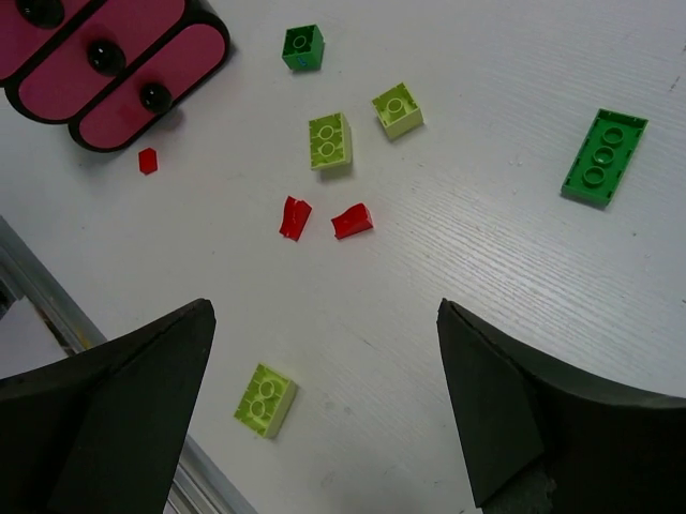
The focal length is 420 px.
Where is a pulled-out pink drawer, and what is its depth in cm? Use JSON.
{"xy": [196, 50], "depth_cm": 41.7}
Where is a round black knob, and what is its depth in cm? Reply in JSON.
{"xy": [105, 56], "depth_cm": 35.9}
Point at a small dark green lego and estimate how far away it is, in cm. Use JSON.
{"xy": [615, 133], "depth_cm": 29.2}
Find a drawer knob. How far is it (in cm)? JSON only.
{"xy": [155, 96], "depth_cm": 41.5}
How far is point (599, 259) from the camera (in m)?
0.282
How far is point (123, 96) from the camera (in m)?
0.416
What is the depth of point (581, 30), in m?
0.324
